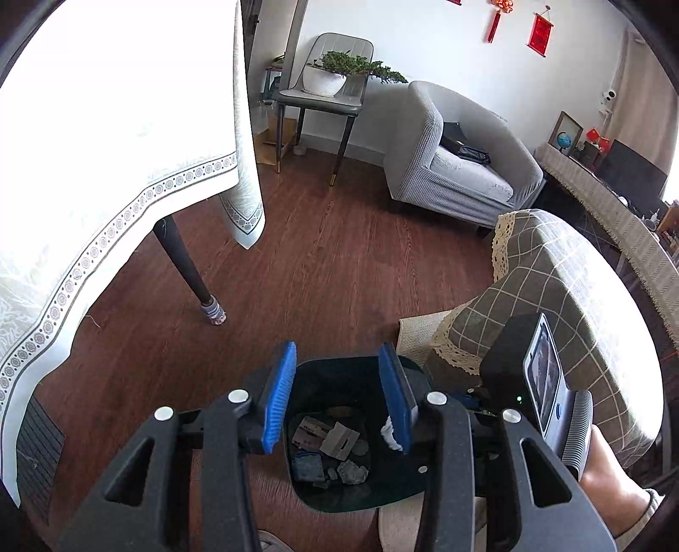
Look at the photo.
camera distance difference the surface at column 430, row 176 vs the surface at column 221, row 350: 14.6 in
